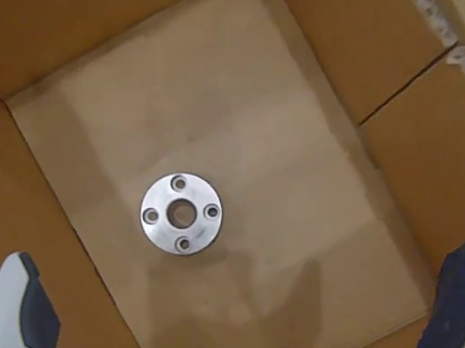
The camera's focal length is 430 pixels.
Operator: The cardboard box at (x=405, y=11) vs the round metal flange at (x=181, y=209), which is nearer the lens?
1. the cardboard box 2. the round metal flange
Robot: 1
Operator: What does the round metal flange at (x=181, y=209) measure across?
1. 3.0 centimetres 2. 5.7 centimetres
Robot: 2
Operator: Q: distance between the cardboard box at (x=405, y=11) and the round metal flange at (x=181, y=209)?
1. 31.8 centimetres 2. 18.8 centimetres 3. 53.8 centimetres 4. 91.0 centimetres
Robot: 2
